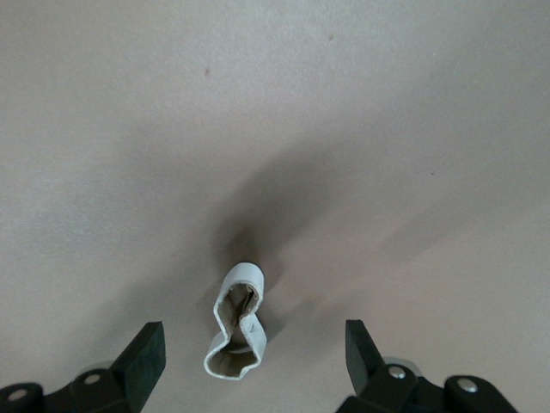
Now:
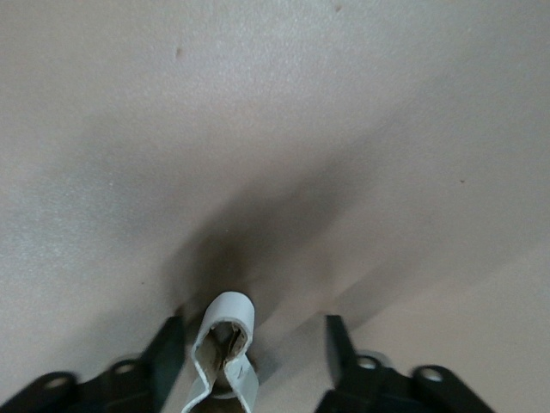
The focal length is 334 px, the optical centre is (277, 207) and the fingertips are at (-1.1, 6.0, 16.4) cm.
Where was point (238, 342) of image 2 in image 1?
[251, 302]
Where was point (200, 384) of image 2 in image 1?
[220, 336]
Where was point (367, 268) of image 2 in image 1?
[356, 245]
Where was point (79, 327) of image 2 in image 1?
[120, 291]
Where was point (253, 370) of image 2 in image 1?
[262, 329]
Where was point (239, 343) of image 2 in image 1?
[252, 302]
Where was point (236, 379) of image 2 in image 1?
[249, 333]
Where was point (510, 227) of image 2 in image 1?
[473, 210]
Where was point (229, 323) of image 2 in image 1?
[244, 286]
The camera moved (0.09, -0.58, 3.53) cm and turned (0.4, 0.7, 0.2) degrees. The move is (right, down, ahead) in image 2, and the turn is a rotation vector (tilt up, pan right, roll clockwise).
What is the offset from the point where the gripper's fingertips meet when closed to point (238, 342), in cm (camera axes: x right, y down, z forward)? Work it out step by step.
In image 1: (251, 302)
Lens distortion: small
Without the rotation = (251, 302) rotated by (-0.4, -0.7, -0.2) degrees = (247, 305)
Parallax in y = 305 − 342 = -37 px
Pixels from centre = 305 − 207 = 98 px
Depth = (focal length × move down − pixels from centre × move ahead) ÷ parallax = (334 × (-0.58) − 98 × 3.53) ÷ (-37) = (-193.72 − 345.94) ÷ (-37) = -539.66 ÷ (-37) = 14.6 cm
Right of the camera = (x − centre x) × depth ÷ focal length = (238 − 277) × 14.6 ÷ 334 = -1.7 cm
Down from the camera = (y − centre y) × depth ÷ focal length = (342 − 207) × 14.6 ÷ 334 = 5.9 cm
From the fingertips = (right, down, depth) − fingertips = (-1.7, 5.9, 14.6) − (-1.1, 6.0, 16.4) = (-0.6, -0.1, -1.8) cm
Would closing now pinch that exact spot? yes
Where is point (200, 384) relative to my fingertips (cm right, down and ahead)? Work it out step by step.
In image 1: (220, 336)
Lens distortion: small
Without the rotation = (220, 336) rotated by (-0.4, -0.7, -0.2) degrees = (216, 339)
Parallax in y = 339 − 384 = -45 px
Pixels from centre = 339 − 207 = 132 px
Depth = (focal length × move down − pixels from centre × move ahead) ÷ parallax = (334 × (-0.58) − 132 × 3.53) ÷ (-45) = (-193.72 − 465.96) ÷ (-45) = -659.68 ÷ (-45) = 14.7 cm
Right of the camera = (x − centre x) × depth ÷ focal length = (200 − 277) × 14.7 ÷ 334 = -3.4 cm
Down from the camera = (y − centre y) × depth ÷ focal length = (384 − 207) × 14.7 ÷ 334 = 7.8 cm
From the fingertips = (right, down, depth) − fingertips = (-3.4, 7.8, 14.7) − (-1.1, 6.0, 16.4) = (-2.3, 1.8, -1.7) cm
Would closing now pinch that exact spot? maybe
